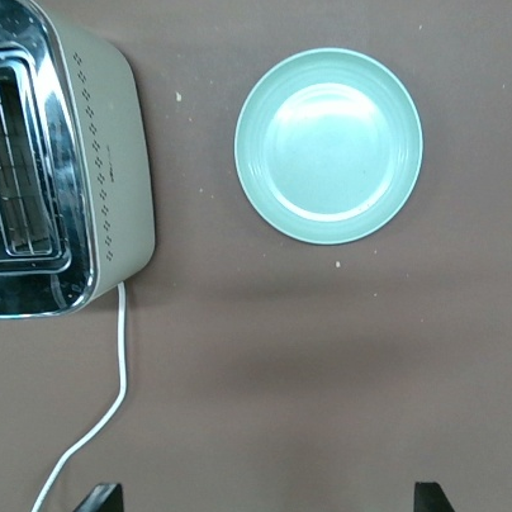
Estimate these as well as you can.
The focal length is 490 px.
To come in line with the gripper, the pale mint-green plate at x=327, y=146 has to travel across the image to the left.
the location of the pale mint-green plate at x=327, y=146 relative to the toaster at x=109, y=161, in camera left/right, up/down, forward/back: 198 millimetres right, 47 millimetres up and 103 millimetres forward
